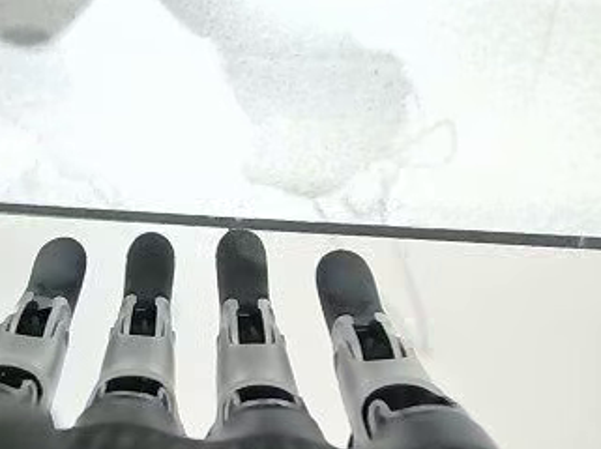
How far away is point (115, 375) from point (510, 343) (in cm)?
34.3

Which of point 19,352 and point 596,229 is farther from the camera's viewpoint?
point 596,229

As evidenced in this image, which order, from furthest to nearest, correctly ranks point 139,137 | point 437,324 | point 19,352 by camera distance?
1. point 139,137
2. point 437,324
3. point 19,352

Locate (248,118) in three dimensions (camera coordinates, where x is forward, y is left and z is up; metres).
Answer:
(0.595, 0.055, 0.110)

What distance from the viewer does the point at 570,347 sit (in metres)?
0.411

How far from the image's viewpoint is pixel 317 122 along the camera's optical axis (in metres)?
0.608

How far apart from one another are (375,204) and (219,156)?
0.572 feet

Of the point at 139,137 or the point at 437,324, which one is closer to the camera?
the point at 437,324

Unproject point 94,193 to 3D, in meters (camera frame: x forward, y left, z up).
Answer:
(0.583, 0.222, 0.036)

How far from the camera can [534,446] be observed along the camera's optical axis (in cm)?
31.5

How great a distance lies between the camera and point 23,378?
3.50 inches

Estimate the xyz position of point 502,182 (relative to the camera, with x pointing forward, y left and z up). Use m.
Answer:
(0.658, -0.199, 0.041)

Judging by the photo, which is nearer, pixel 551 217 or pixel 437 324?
pixel 437 324

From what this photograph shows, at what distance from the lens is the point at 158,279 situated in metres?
0.146

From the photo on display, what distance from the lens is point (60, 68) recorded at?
1.782 ft

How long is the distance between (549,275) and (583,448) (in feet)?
0.679

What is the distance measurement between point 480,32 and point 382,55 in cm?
8.9

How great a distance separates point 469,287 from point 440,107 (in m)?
0.225

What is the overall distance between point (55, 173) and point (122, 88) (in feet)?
0.386

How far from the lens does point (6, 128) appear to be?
1.803ft

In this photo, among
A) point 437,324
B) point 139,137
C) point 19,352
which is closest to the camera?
point 19,352

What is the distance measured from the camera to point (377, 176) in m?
0.635

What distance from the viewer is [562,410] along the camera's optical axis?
0.347 m
